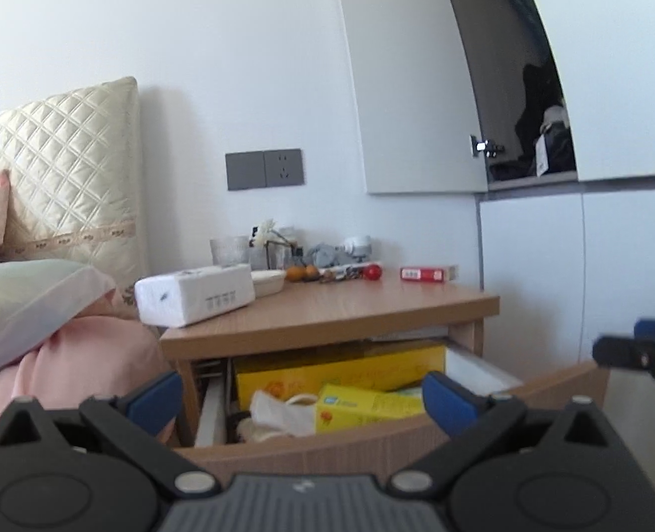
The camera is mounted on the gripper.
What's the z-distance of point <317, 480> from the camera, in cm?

Depth: 5.8 centimeters.

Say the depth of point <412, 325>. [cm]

Maybe 39.8 centimeters.

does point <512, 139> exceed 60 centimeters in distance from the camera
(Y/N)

Y.

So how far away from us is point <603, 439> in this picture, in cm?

Roughly 6.4 centimeters.

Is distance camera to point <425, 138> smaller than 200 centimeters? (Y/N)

Y.

